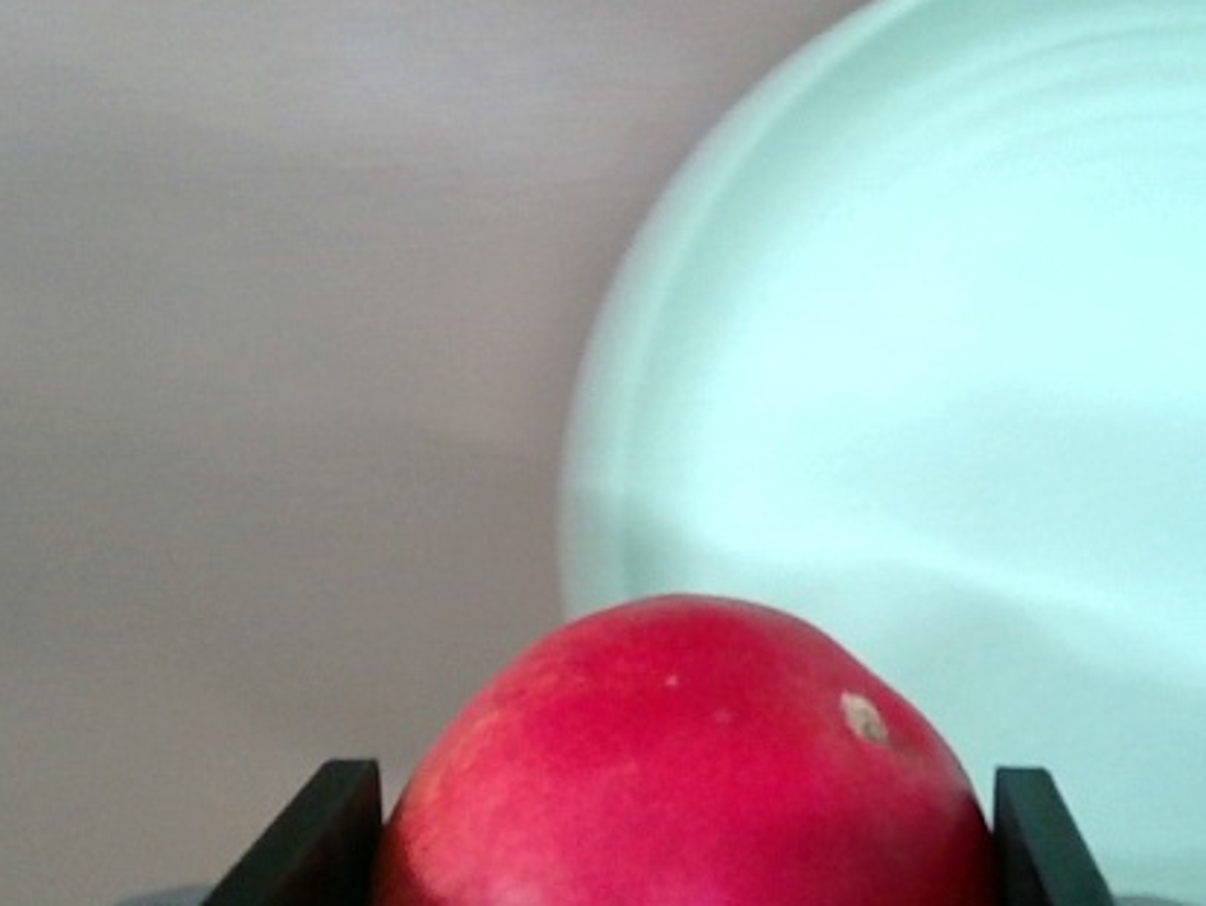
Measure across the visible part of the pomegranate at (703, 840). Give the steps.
Actual span ~ 7.5 cm
Edge pixels: (383, 840), (988, 840)
Apparent span = 988 - 383 = 605 px
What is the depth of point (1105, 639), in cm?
22.8
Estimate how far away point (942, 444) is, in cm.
22.9
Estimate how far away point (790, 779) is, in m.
0.127
